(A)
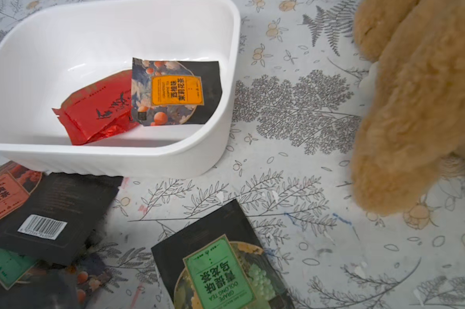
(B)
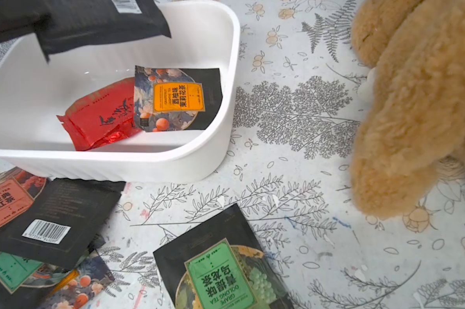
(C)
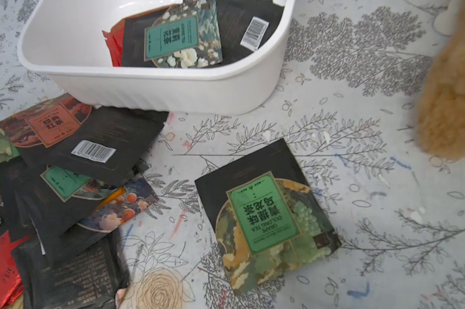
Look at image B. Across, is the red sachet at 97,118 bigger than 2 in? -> Yes
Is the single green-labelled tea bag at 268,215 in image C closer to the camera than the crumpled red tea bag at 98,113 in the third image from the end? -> Yes
